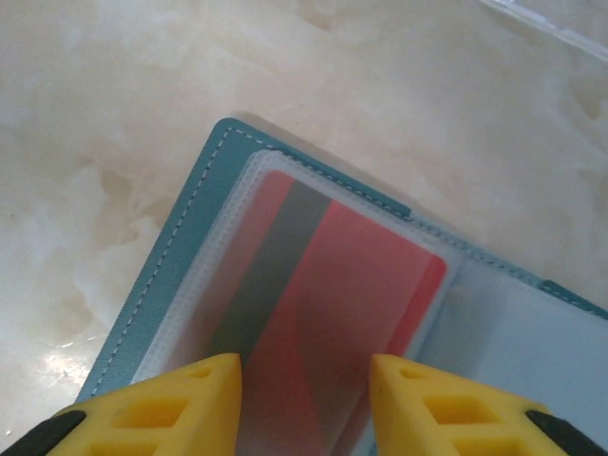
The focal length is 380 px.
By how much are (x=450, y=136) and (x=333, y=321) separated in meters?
0.065

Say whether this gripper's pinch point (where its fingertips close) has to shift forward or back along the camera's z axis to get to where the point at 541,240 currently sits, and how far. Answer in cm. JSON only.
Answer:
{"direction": "forward", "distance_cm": 1.9}

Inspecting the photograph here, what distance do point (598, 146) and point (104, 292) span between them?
153 millimetres

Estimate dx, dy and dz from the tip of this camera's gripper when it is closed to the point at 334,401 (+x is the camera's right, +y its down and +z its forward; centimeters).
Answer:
(0.8, 1.0, 0.6)

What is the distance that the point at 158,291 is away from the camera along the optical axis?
4.06 inches

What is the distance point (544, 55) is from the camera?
11.4cm

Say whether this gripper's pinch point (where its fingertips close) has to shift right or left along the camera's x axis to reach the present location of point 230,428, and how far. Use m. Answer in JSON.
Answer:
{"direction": "left", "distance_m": 0.017}

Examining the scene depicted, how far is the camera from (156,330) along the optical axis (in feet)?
0.335

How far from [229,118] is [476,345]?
0.314 feet

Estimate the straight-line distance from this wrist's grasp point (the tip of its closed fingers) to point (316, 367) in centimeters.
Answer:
0.6

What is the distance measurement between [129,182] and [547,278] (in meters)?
0.126

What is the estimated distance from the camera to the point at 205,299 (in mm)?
99

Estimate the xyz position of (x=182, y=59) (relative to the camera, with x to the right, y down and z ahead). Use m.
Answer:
(-0.035, -0.050, 0.108)

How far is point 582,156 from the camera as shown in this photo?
113 millimetres

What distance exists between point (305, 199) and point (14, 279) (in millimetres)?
84

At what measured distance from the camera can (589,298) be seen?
0.368 feet

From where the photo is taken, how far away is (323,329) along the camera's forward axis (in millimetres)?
99

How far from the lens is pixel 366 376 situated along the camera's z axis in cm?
9.9

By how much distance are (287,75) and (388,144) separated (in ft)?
0.118

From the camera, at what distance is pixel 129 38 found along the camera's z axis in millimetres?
107

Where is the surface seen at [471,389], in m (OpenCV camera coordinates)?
(0.032, 0.030, 0.071)

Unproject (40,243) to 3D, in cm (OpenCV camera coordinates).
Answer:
(-7.4, 0.3, 10.4)
